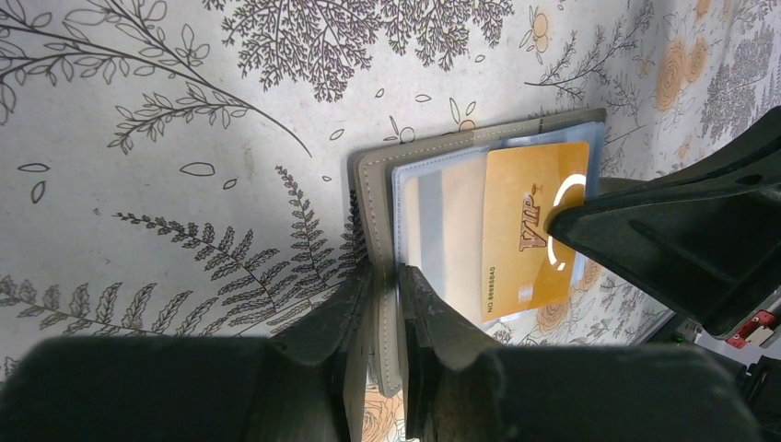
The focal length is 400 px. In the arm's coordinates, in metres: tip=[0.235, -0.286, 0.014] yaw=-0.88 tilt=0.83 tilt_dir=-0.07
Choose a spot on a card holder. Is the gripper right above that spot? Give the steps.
Card holder: at (375, 163)
Spot straight below the gripper: (385, 274)
Gap right in the image ≈ -0.003 m
Gap up in the image ≈ 0.042 m
Image right, in the arm's axes = (cos(yaw), sin(yaw)) = (cos(-0.88), sin(-0.88)) = (0.637, -0.771)
Image up, in the arm's axes = (-sin(yaw), cos(yaw)) = (0.771, 0.637)
Move = gap right * image right + gap up * image up = -0.003 * (0.637, -0.771) + 0.042 * (0.771, 0.637) = (0.030, 0.029) m
Goal = tip + move = (0.235, -0.286) + (0.030, 0.029) = (0.265, -0.257) m
Length of the move = sqrt(0.030^2 + 0.029^2) = 0.042 m
Lined up (within 0.02 m)? 0.042 >= 0.02, so no
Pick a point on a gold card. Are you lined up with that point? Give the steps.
Gold card: at (535, 175)
Spot straight below the gripper: (385, 274)
Gap right in the image ≈ 0.077 m
Gap up in the image ≈ 0.031 m
Image right, in the arm's axes = (cos(yaw), sin(yaw)) = (cos(-0.88), sin(-0.88)) = (0.637, -0.771)
Image up, in the arm's axes = (-sin(yaw), cos(yaw)) = (0.771, 0.637)
Move = gap right * image right + gap up * image up = 0.077 * (0.637, -0.771) + 0.031 * (0.771, 0.637) = (0.073, -0.040) m
Goal = tip + move = (0.235, -0.286) + (0.073, -0.040) = (0.308, -0.326) m
Length of the move = sqrt(0.073^2 + (-0.040)^2) = 0.083 m
Lined up (within 0.02 m)? 0.083 >= 0.02, so no
